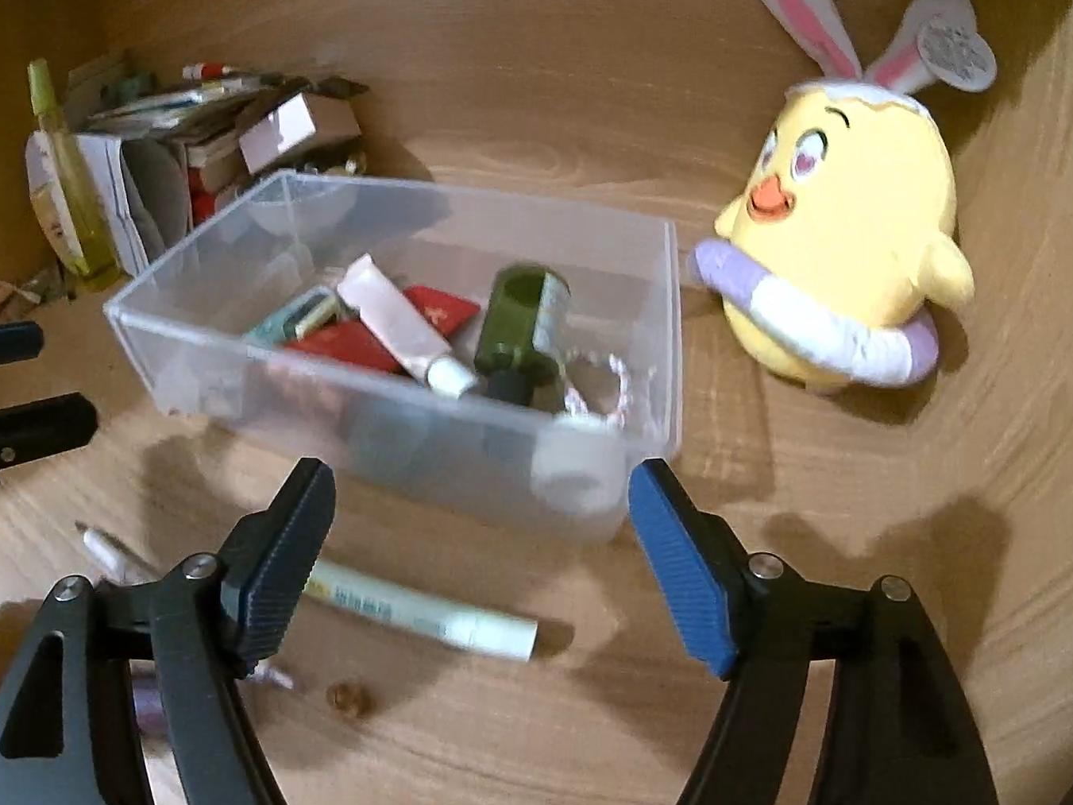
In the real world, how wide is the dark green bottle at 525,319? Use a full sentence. From the image, the width of the dark green bottle at 525,319 is estimated at 39 millimetres.
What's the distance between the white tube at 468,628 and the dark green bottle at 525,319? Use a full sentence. Going straight from the white tube at 468,628 to the dark green bottle at 525,319 covers 140 millimetres.
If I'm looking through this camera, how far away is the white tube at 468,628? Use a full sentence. The z-distance from the camera to the white tube at 468,628 is 152 millimetres.
